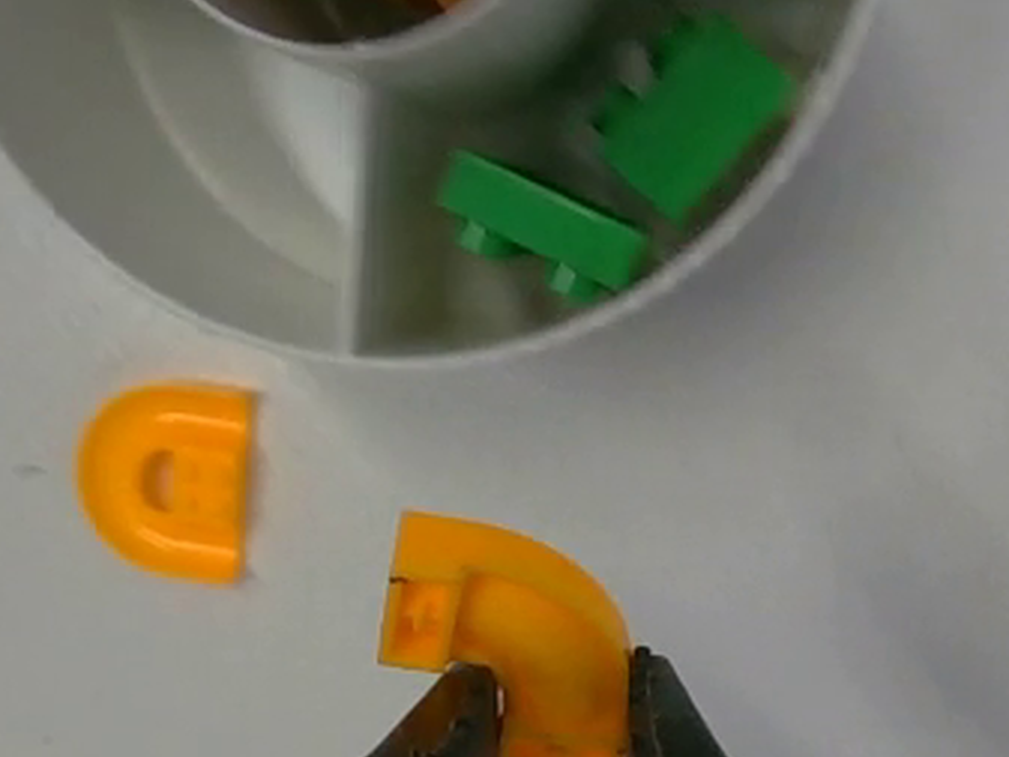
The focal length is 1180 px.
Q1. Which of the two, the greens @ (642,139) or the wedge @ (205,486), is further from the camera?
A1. The wedge.

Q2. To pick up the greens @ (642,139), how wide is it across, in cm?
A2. About 3.2cm.

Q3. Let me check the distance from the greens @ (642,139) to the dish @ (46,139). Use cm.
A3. About 10.0cm.

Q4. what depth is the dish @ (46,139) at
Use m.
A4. About 0.192m.

